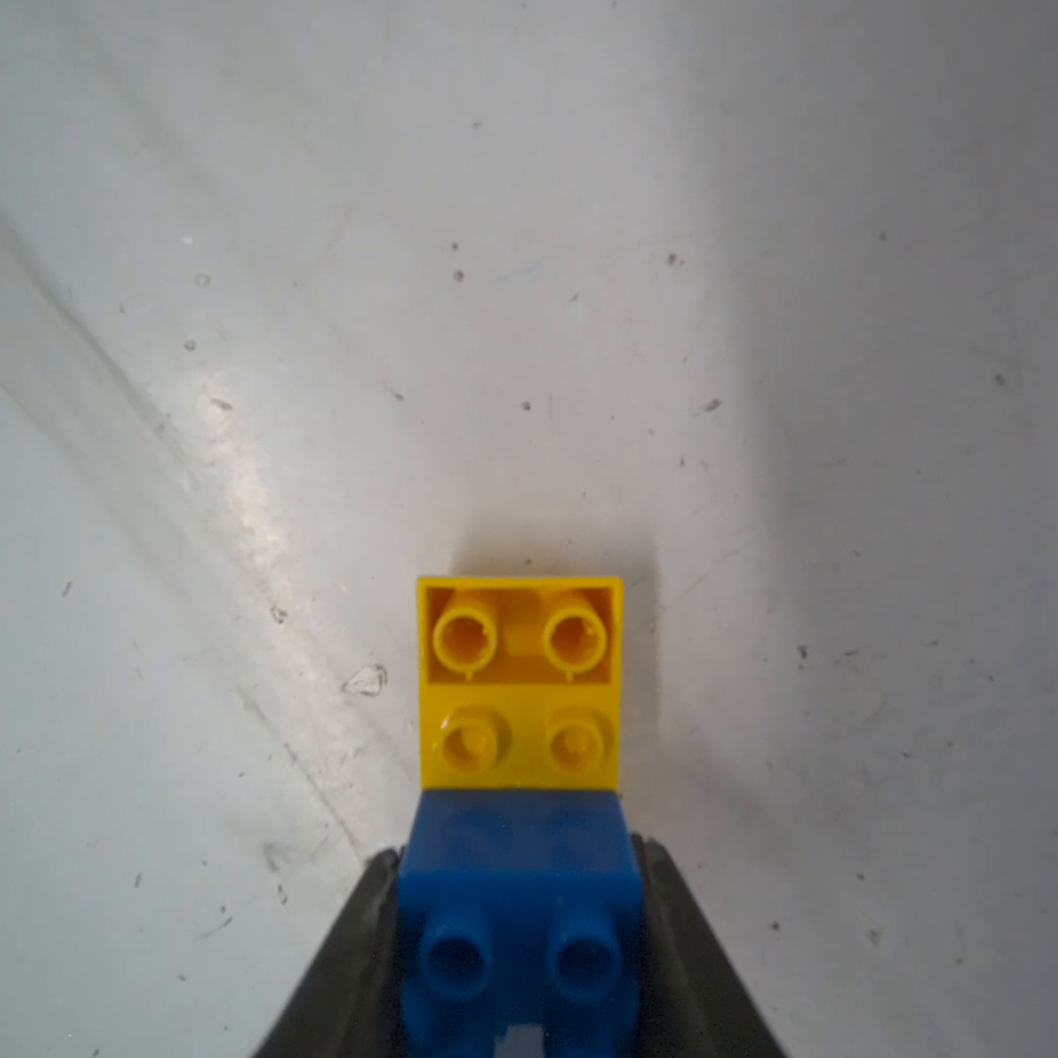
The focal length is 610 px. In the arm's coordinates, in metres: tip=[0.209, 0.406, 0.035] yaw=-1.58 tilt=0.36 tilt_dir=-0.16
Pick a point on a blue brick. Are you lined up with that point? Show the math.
Blue brick: at (518, 943)
Going straight down, the gripper lands at: (517, 885)
Error right in the picture ≈ -0.001 m
Error up in the picture ≈ 0.006 m (as if seen from straight overhead; perspective puts the point's pixel below the landing spot)
Picture right, in the arm's axes = (cos(yaw), sin(yaw)) = (cos(-1.58), sin(-1.58)) = (-0.009, -1.000)
Picture up, in the arm's axes = (-sin(yaw), cos(yaw)) = (1.000, -0.009)
Move = error right × picture right + error up × picture up = -0.001 × (-0.009, -1.000) + 0.006 × (1.000, -0.009) = (0.006, 0.001) m
Target = tip + move = (0.209, 0.406) + (0.006, 0.001) = (0.215, 0.407) m
Distance to move = √(0.006² + 0.001²) = 0.006 m
Lined up (within 0.02 m)? 0.006 < 0.02, so yes
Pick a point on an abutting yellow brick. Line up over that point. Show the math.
Abutting yellow brick: at (523, 683)
Going straight down, the gripper lands at: (517, 885)
Error right in the picture ≈ 0.001 m
Error up in the picture ≈ 0.031 m
Picture right, in the arm's axes = (cos(yaw), sin(yaw)) = (cos(-1.58), sin(-1.58)) = (-0.009, -1.000)
Picture up, in the arm's axes = (-sin(yaw), cos(yaw)) = (1.000, -0.009)
Move = error right × picture right + error up × picture up = 0.001 × (-0.009, -1.000) + 0.031 × (1.000, -0.009) = (0.031, -0.001) m
Target = tip + move = (0.209, 0.406) + (0.031, -0.001) = (0.240, 0.405) m
Distance to move = √(0.031² + (-0.001)²) = 0.031 m
Already lined up (within 0.02 m)? 0.031 ≥ 0.02, so no
